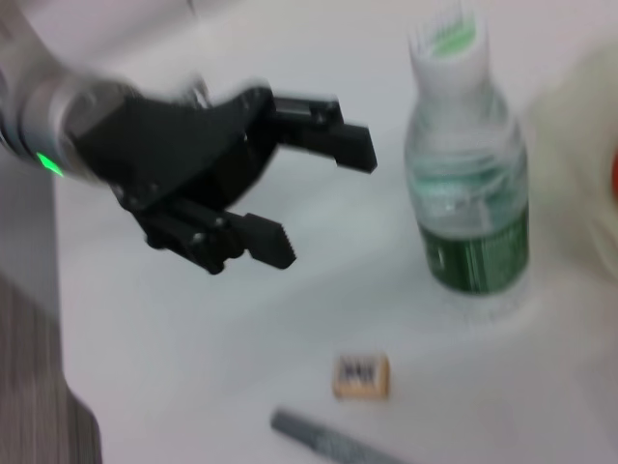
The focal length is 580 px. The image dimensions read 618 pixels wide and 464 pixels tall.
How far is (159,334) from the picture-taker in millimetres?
427

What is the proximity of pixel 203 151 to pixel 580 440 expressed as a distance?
241 mm

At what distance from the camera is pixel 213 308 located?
16.80 inches

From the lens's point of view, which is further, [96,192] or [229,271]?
[96,192]

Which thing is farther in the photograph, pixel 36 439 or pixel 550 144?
pixel 36 439

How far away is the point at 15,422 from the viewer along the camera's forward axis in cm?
115.8

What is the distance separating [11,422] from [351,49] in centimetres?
103.1

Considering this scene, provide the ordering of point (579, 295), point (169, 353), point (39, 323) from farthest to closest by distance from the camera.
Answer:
point (39, 323) → point (169, 353) → point (579, 295)

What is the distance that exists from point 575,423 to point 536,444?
2.4 centimetres

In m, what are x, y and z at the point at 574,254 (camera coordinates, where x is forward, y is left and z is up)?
(0.371, -0.162, -0.013)

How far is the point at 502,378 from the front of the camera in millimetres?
337

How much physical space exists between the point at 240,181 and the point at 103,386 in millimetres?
220

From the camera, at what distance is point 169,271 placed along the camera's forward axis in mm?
462

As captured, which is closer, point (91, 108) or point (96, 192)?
point (91, 108)

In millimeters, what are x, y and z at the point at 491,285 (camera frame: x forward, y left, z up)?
(332, -99, -29)

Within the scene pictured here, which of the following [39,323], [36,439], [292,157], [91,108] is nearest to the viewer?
[91,108]

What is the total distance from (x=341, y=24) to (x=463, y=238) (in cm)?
36.4

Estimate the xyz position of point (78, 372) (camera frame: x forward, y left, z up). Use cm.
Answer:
(42.8, 17.2, -10.1)

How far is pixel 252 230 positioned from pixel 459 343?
0.176 meters

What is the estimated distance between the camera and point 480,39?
0.767ft

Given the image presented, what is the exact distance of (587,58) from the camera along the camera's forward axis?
0.386m

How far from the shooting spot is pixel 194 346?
16.20 inches

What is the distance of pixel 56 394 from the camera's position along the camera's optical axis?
116.3cm
